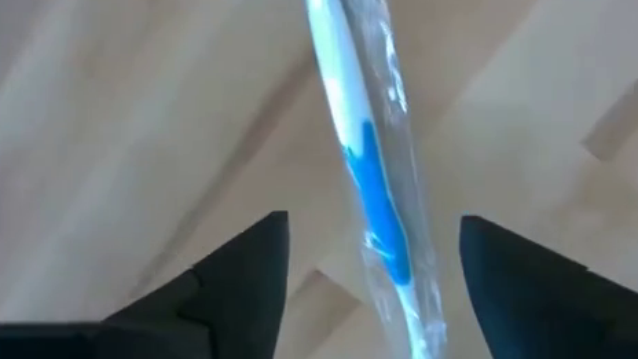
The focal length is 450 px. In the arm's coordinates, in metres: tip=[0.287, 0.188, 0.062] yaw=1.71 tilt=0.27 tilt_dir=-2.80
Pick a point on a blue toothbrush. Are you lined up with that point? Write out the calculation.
Blue toothbrush: pixel (352, 136)
Spot straight below the gripper: (372, 198)
Offset right in the image ≈ -0.006 m
Offset up in the image ≈ 0.021 m
Image right, in the arm's axes = (cos(yaw), sin(yaw)) = (cos(1.71), sin(1.71)) = (-0.139, 0.990)
Image up, in the arm's axes = (-sin(yaw), cos(yaw)) = (-0.990, -0.139)
Move = offset right · image right + offset up · image up = -0.006 · (-0.139, 0.990) + 0.021 · (-0.990, -0.139) = (-0.020, -0.009) m
Goal = tip + move = (0.287, 0.188) + (-0.020, -0.009) = (0.267, 0.179) m
Distance to move = √((-0.020)² + (-0.009)²) = 0.022 m
Lined up (within 0.02 m)? 0.022 ≥ 0.02, so no
